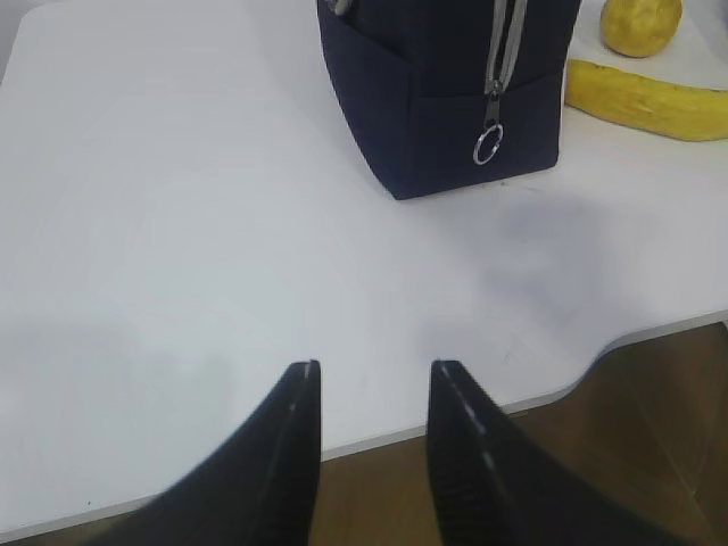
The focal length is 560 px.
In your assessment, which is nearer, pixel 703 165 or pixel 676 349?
pixel 703 165

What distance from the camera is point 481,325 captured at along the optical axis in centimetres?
37.8

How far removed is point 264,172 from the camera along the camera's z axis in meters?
0.481

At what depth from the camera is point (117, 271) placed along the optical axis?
1.404ft

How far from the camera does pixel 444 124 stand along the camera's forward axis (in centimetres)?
37.9

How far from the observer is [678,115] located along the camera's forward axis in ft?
1.445

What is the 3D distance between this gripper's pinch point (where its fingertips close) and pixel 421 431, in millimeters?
237

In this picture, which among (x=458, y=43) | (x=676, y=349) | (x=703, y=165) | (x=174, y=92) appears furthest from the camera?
(x=676, y=349)

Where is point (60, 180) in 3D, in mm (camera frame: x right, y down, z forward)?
(-265, -65, 494)

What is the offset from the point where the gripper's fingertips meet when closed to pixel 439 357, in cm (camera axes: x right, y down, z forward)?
(4.7, 3.2, 24.6)

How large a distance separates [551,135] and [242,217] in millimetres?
247

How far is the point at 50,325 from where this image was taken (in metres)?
0.403

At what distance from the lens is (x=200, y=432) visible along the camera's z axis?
0.349 m

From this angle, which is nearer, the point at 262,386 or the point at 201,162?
the point at 262,386

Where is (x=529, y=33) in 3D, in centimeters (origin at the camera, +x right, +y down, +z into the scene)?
(10.1, -13.4, 34.3)

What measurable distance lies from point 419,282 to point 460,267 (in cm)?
3.2

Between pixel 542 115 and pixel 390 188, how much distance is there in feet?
0.399

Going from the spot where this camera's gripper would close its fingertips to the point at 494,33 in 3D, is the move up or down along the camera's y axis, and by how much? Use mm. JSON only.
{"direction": "up", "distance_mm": 166}

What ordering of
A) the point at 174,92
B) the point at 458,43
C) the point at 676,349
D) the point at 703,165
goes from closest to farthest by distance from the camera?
the point at 458,43
the point at 703,165
the point at 174,92
the point at 676,349

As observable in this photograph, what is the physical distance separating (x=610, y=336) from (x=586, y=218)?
0.323 feet

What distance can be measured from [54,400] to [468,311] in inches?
11.02

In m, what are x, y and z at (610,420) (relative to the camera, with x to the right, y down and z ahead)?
(0.446, 0.301, 1.023)

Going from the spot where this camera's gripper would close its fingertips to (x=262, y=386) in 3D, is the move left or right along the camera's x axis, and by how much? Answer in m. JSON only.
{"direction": "left", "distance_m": 0.069}

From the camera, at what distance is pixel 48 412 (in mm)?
364

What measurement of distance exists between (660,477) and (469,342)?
2.629ft

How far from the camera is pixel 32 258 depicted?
1.449 feet
